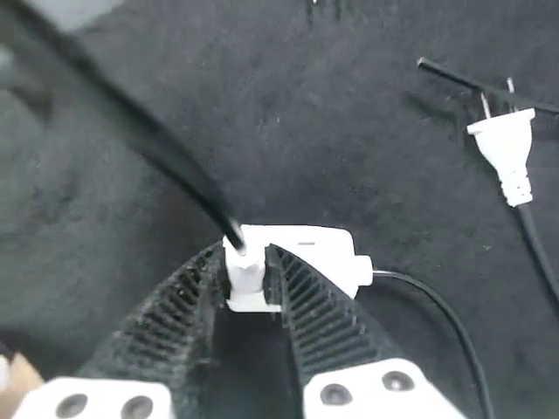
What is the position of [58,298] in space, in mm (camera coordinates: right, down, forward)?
(-93, 41, 171)

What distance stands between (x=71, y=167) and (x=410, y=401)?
16.5cm

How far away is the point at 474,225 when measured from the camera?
6.76 inches

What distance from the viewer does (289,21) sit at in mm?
184

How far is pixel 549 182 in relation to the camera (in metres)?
0.17

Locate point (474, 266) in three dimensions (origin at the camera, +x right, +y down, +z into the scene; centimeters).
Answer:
(8.5, 2.7, 17.0)

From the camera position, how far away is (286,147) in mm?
177

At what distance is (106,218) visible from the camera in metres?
0.17

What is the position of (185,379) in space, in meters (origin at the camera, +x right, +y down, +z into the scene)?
(-0.018, 0.036, 0.080)

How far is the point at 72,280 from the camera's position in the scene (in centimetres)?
17.2

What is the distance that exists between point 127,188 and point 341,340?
0.12 m

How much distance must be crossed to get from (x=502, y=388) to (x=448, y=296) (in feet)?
0.14

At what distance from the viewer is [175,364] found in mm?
83

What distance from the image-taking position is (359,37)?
182 mm

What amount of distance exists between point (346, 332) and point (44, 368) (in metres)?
0.14

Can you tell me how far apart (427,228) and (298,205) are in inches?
2.23

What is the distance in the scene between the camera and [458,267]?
0.17 metres

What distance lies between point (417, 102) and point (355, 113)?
1.09 inches
